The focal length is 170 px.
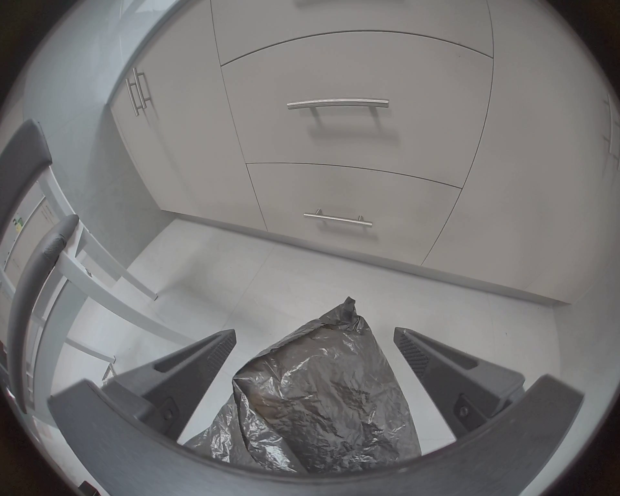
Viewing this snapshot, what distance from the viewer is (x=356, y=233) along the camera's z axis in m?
0.39

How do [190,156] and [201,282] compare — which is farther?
[201,282]

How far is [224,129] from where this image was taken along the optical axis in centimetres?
30.2

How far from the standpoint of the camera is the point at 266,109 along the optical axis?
249 mm

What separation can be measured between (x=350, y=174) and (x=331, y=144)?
0.218ft

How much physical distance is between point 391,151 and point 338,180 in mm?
113

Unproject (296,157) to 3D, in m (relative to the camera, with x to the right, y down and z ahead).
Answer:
(-0.026, -0.179, 0.307)

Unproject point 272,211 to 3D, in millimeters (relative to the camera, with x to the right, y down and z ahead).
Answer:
(-103, -102, 447)

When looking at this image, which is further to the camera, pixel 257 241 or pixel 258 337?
pixel 257 241

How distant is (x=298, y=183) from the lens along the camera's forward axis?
1.151ft

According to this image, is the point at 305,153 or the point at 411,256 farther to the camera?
the point at 411,256

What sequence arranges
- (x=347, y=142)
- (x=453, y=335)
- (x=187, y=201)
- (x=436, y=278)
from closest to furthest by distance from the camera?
(x=347, y=142) → (x=453, y=335) → (x=436, y=278) → (x=187, y=201)

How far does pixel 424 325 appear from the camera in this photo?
0.38 m

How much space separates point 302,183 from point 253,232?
1.326 ft

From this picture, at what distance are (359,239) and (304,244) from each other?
24.5 centimetres

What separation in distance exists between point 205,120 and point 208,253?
0.51m

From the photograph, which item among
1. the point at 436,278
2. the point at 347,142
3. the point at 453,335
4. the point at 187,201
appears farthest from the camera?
the point at 187,201

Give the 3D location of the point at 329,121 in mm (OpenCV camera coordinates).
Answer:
(32, -210, 235)

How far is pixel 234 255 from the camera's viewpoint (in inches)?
24.68

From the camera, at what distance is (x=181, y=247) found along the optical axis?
27.22 inches

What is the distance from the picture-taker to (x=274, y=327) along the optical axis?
430mm

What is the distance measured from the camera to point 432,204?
0.875ft

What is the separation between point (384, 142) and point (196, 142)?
1.492 ft
